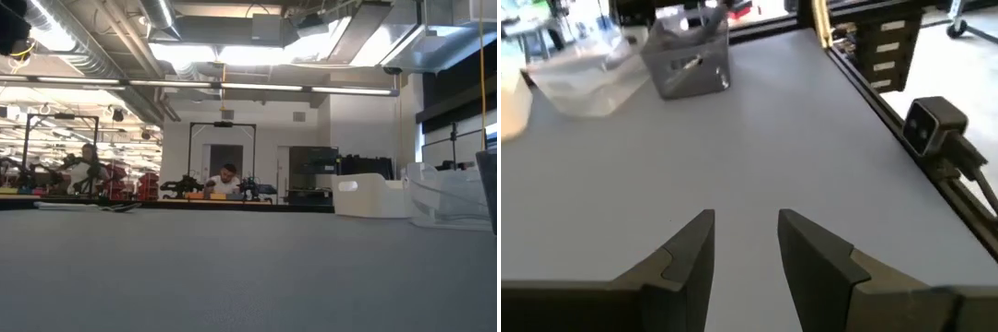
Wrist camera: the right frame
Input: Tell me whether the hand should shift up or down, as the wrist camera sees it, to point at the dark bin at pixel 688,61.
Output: From the wrist cam's viewpoint, getting the tool on the dark bin at pixel 688,61 means going up.
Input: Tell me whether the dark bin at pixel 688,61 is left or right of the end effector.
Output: In the photo, the dark bin at pixel 688,61 is found to the left of the gripper.
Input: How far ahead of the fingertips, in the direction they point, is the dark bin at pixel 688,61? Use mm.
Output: In the pointing direction, the distance still to close between the jaws and the dark bin at pixel 688,61 is 395 mm.
